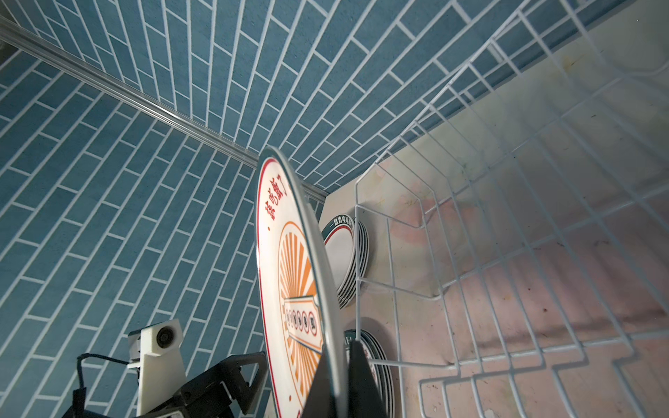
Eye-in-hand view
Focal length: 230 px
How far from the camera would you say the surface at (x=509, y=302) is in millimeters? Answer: 244 mm
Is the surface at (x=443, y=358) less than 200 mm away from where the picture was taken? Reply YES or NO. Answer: NO
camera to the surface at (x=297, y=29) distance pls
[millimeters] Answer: 397 mm
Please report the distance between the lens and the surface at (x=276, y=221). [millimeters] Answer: 154 mm
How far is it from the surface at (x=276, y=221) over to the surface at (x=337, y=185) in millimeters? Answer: 679 mm
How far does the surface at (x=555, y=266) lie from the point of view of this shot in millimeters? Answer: 222 mm
